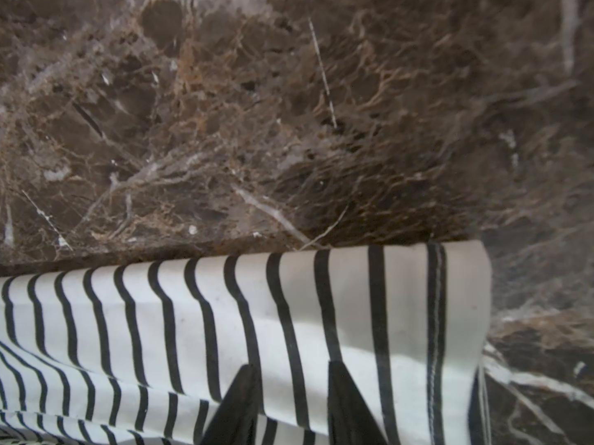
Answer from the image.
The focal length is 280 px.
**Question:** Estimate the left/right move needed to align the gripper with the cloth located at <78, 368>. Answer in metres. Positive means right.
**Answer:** -0.109

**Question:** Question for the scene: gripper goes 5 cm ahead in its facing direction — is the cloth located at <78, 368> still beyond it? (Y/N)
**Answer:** N

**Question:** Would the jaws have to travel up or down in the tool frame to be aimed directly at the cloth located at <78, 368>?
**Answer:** down

